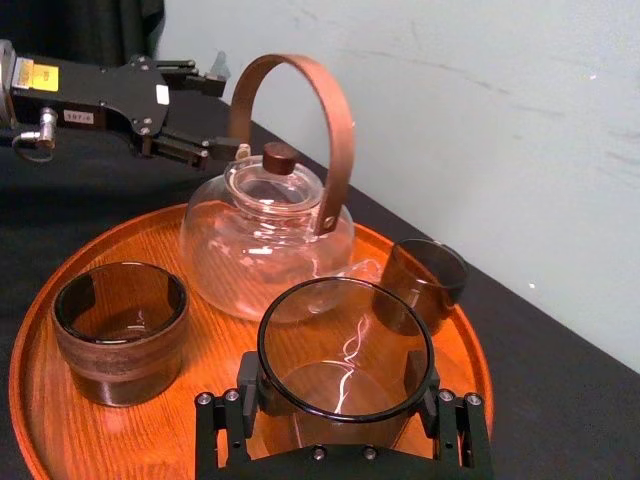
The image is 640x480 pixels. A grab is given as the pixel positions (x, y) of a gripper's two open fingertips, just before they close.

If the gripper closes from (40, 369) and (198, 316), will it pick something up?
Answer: Yes

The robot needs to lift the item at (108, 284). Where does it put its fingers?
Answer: [[38, 349], [202, 323]]

